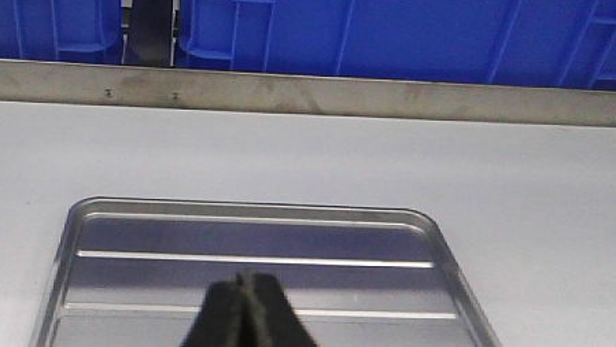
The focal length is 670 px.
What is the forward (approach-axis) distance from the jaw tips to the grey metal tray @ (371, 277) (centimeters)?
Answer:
25.3 centimeters
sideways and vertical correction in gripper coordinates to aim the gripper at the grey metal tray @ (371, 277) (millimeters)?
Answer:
Right by 78 millimeters; down by 145 millimeters
